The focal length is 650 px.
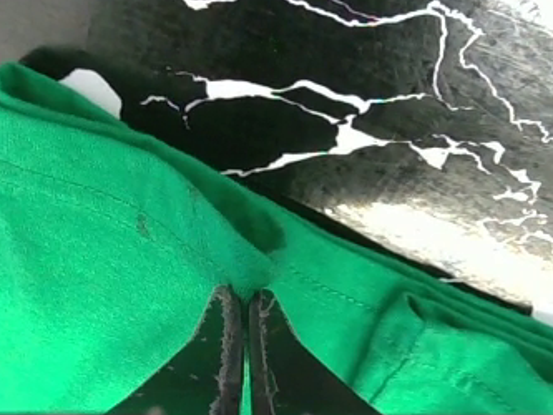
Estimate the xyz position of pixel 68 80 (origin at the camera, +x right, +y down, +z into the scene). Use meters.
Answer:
(-0.054, -0.033, 0.167)

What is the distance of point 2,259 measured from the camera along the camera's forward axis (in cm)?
18.1

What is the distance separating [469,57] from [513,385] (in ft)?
0.281

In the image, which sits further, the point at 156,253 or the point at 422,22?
the point at 156,253

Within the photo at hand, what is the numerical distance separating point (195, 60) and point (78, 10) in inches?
1.23

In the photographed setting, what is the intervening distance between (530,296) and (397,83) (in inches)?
2.61

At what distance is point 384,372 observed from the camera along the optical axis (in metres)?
0.177

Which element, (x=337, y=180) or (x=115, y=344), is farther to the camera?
(x=115, y=344)

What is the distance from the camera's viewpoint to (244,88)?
15.9 centimetres

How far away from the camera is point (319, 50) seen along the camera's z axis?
0.499 ft

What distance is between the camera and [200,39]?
0.512 feet

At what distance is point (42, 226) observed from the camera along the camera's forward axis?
174mm

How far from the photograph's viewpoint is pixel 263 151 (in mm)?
166

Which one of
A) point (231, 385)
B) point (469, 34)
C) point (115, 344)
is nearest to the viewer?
point (231, 385)

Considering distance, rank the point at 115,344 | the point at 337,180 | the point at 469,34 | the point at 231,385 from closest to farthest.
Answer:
1. the point at 231,385
2. the point at 469,34
3. the point at 337,180
4. the point at 115,344

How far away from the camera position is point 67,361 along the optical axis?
0.192 m

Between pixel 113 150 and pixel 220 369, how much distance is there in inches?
3.22

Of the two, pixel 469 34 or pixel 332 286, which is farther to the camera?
pixel 332 286

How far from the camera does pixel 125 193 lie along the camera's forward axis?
0.166 metres

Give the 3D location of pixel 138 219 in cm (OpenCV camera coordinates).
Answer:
(-3.6, 0.3, 16.8)

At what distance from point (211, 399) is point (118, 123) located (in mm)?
99

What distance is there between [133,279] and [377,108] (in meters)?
0.079

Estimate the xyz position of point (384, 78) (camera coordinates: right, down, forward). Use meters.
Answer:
(0.025, -0.030, 0.152)
